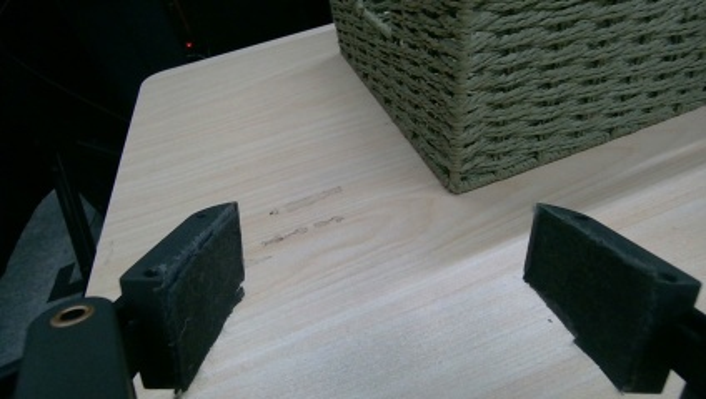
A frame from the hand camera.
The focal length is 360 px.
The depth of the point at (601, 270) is 75mm.
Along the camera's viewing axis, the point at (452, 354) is 162mm out.
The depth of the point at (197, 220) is 88mm.
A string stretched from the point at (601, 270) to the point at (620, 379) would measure 22mm.
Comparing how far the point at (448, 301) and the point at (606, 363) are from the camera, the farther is the point at (448, 301).
